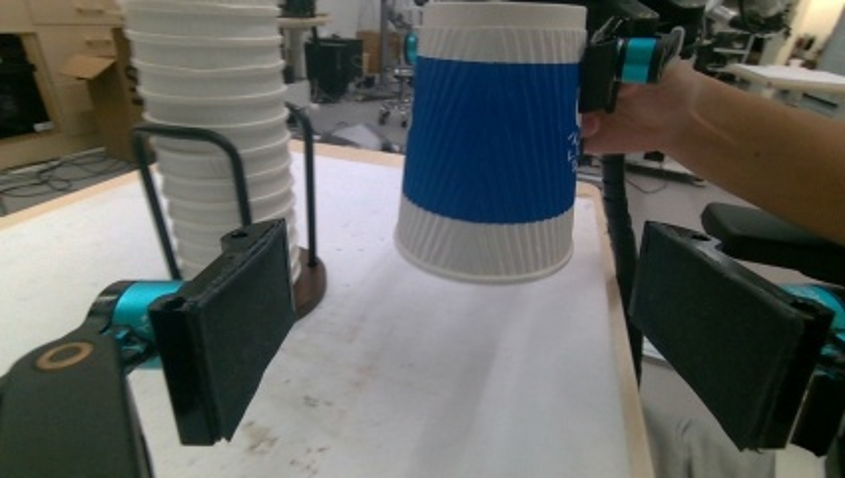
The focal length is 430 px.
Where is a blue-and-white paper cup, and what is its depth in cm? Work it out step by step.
Pixel: (495, 136)
Edge pixels: (409, 134), (578, 148)
Size in the image = √((578 - 409)² + (148 - 134)²) = 170 px
True size ≈ 6.1 cm
Depth = focal length · true size / size in the image = 430 · 6.1 / 170 = 15.4 cm
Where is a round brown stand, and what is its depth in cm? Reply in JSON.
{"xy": [309, 287], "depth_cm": 30.4}
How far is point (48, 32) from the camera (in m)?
2.111
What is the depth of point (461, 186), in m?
0.150
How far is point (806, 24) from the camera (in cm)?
376.5
